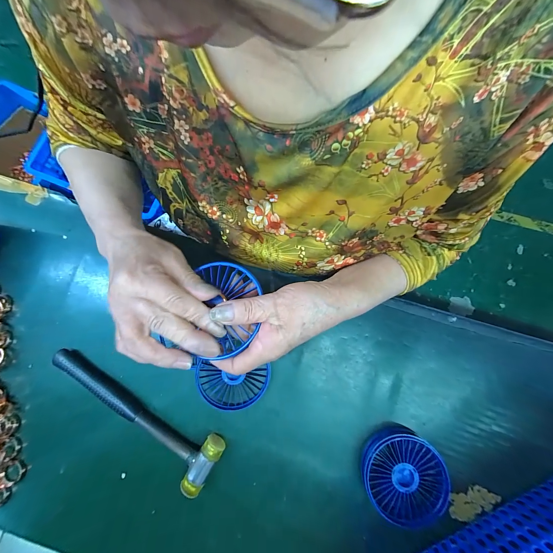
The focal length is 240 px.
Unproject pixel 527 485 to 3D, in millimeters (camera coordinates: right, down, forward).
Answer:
(289, 241, 276)

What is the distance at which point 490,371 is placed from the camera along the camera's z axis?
30.1 centimetres

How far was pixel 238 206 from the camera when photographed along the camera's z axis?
0.767 feet

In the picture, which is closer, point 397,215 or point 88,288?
point 397,215

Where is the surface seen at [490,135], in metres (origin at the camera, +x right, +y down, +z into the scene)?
(0.133, -0.087, 0.149)

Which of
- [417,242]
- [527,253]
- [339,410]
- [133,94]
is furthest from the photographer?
[527,253]

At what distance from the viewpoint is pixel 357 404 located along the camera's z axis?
0.296 metres

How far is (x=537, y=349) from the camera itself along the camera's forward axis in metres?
0.314

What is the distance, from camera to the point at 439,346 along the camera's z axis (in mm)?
304

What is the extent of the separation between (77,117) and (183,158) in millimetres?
145

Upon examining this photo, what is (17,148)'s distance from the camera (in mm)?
976

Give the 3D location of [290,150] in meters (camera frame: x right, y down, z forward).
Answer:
(0.010, -0.090, 0.170)

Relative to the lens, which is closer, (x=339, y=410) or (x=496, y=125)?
(x=496, y=125)

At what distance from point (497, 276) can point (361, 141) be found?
3.888 ft

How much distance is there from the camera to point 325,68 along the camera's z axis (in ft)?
0.445

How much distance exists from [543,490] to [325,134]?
17.18 inches

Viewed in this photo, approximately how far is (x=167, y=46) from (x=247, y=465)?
397mm

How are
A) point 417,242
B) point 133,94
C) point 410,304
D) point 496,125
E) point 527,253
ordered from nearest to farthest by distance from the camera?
point 496,125, point 133,94, point 417,242, point 410,304, point 527,253

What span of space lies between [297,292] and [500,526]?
330mm

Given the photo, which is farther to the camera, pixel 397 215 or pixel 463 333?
pixel 463 333

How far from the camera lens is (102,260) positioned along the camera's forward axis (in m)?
0.338

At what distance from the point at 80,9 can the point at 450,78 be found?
0.238m

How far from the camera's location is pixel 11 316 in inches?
12.90
